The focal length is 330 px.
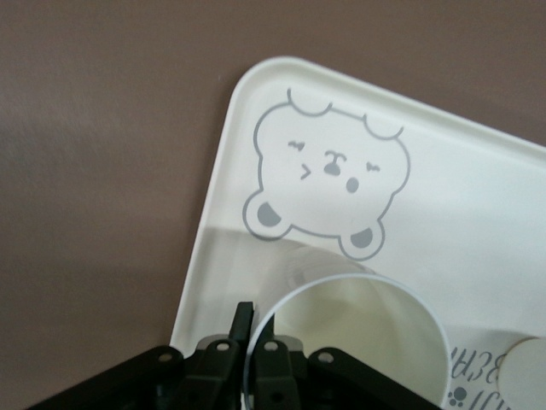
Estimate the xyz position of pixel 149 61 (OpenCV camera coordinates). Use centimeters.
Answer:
(-6.8, -8.0, 17.9)

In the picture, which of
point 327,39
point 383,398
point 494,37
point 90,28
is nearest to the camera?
point 383,398

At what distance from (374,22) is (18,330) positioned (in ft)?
0.887

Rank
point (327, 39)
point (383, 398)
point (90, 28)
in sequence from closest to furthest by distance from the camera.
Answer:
point (383, 398)
point (90, 28)
point (327, 39)

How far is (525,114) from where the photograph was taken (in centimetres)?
22.8

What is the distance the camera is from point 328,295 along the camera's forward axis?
0.201 meters

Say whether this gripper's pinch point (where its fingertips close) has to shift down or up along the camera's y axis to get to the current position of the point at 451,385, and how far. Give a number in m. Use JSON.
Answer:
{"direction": "down", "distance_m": 0.066}

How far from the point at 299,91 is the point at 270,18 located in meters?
0.045

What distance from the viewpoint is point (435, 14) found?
20.8cm

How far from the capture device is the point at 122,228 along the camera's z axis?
7.24 inches

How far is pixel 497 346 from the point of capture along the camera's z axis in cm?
24.2

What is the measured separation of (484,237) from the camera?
0.229 meters

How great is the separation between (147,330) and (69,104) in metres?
0.131

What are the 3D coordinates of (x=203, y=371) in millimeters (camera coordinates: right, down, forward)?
(-23, 51, 103)

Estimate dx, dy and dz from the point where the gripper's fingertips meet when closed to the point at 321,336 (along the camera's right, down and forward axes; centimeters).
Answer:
(3.8, 1.6, 3.7)

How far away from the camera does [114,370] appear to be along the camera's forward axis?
10.6 centimetres

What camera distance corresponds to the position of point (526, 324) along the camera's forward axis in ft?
0.802

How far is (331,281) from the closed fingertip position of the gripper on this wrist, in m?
0.061

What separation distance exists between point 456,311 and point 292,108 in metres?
0.180

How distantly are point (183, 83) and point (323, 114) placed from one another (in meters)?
0.082

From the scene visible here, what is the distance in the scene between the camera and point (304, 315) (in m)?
0.202

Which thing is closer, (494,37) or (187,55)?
(187,55)

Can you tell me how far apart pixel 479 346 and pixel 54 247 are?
0.941 ft

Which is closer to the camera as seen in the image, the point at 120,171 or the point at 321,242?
the point at 120,171

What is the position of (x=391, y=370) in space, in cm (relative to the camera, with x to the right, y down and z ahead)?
(5.7, 7.9, 16.2)

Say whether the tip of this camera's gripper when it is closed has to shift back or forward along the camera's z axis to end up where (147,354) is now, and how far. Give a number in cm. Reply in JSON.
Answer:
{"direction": "back", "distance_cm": 5.2}
